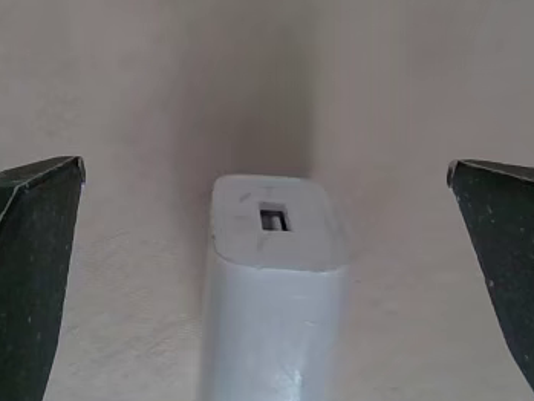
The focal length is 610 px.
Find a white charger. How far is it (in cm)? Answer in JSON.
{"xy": [273, 279], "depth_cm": 9.1}
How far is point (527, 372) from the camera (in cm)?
8.3
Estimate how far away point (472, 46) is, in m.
0.133
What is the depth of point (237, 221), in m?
0.098
